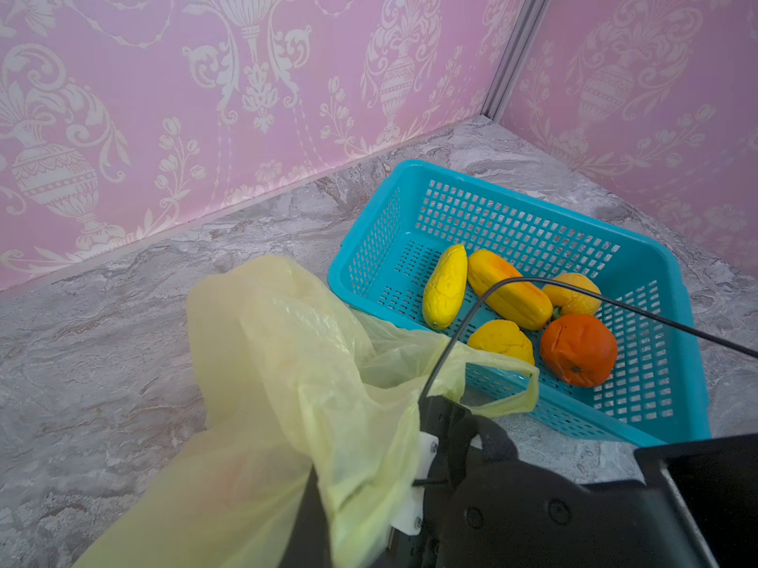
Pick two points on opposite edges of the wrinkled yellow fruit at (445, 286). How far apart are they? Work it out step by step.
True span ≈ 4.8 cm
Edge pixels: (427, 283), (464, 290)
Span in pixels = √((464 − 427)² + (290 − 283)²) = 38 px
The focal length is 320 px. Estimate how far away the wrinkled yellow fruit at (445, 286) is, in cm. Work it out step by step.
Distance from the camera = focal length × true span / span in pixels = 320 × 4.8 / 38 = 40.4 cm
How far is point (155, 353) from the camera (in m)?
0.393
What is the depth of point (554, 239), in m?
0.434
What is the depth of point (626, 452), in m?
0.351
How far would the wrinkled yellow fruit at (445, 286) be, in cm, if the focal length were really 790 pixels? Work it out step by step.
Distance from the camera = focal length × true span / span in pixels = 790 × 4.8 / 38 = 99.8 cm
